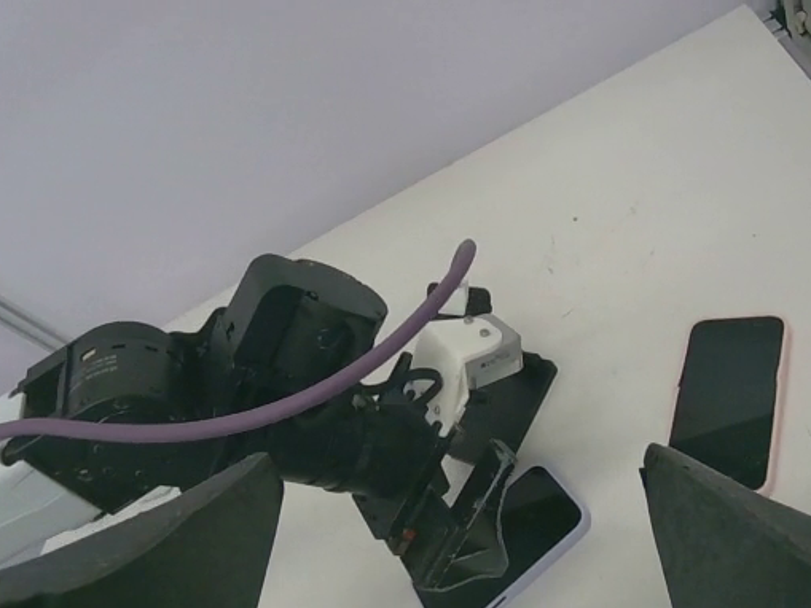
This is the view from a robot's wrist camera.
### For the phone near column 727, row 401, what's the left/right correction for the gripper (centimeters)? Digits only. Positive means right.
19.3

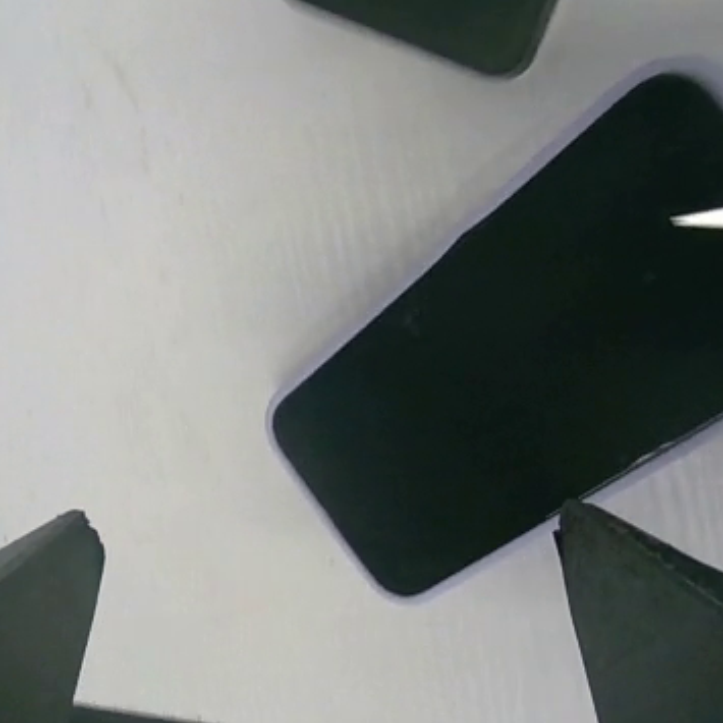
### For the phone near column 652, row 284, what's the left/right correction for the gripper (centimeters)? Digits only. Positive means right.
7.3

